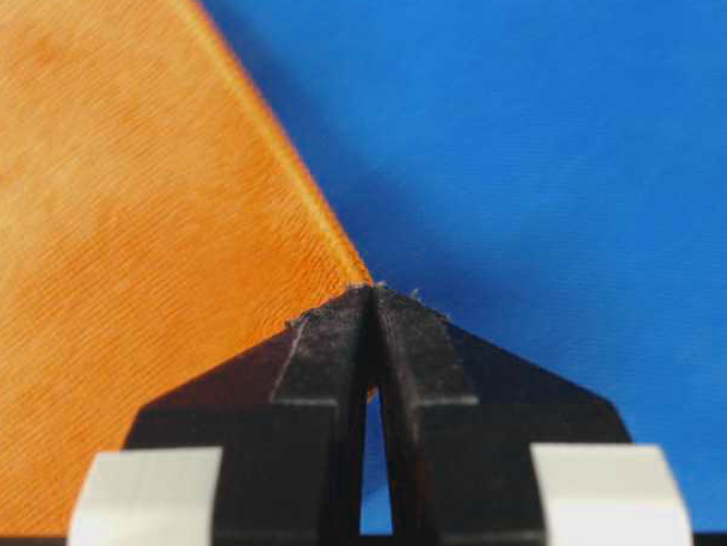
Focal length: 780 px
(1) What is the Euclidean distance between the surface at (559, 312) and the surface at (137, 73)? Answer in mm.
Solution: 123 mm.
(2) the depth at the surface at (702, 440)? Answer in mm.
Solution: 186 mm.
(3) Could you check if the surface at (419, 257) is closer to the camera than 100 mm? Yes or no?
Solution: No.
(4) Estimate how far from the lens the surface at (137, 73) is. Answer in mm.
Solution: 198 mm.
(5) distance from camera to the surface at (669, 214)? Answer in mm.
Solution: 199 mm.
